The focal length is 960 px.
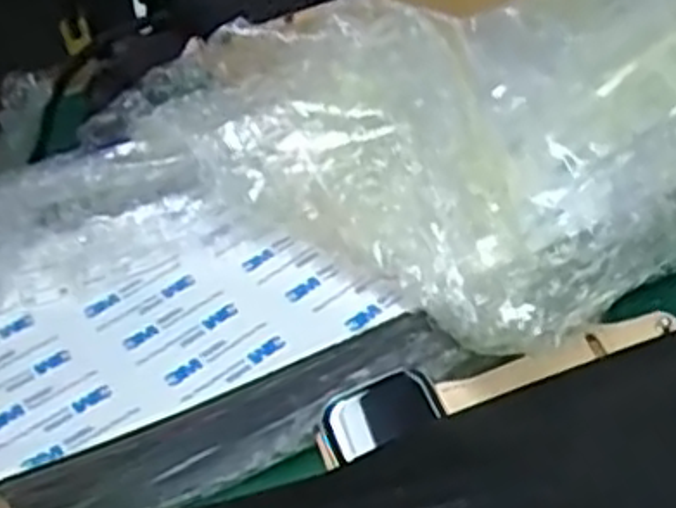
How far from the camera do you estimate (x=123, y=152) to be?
382 mm

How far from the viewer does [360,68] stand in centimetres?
37.8

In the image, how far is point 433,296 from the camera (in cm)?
30.8

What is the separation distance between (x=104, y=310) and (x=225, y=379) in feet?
0.22

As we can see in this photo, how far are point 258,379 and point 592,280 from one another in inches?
4.43

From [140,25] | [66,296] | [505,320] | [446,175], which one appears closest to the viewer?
[505,320]

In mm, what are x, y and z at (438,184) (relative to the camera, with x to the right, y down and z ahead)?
(34, -24, 328)

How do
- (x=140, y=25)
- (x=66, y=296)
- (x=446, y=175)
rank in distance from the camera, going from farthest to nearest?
(x=140, y=25), (x=66, y=296), (x=446, y=175)

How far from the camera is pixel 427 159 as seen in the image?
33.2cm

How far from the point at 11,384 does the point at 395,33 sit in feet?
0.63

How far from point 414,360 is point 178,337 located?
0.265 ft

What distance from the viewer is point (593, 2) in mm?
405

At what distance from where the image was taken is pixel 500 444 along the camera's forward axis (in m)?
0.30

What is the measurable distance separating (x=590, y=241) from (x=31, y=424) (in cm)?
19.1

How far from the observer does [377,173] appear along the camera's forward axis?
1.119ft

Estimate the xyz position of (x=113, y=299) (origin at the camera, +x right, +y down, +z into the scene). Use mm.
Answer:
(-81, 17, 360)

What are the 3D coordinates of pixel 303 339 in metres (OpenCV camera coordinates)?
(-0.011, 0.029, 0.324)

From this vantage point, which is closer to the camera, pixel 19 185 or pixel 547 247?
pixel 547 247

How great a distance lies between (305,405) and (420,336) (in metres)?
0.04

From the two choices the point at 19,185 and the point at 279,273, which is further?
the point at 19,185

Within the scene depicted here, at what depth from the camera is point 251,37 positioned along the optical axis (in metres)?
0.39

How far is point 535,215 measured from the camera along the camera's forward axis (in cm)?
33.4

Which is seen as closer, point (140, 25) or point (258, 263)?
point (258, 263)
